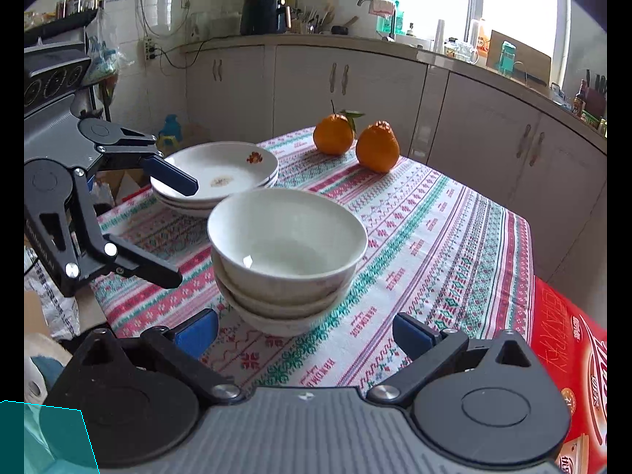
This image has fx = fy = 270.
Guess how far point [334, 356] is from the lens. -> 212 mm
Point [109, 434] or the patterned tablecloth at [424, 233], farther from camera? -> the patterned tablecloth at [424, 233]
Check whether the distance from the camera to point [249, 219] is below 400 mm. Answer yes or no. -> yes
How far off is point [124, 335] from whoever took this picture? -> 197 mm
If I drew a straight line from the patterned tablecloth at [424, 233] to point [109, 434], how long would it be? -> 381 mm
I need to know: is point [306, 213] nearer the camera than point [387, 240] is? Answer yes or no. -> yes
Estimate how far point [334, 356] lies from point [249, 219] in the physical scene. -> 132 mm
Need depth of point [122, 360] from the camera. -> 62 mm
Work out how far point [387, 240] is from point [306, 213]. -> 149 mm
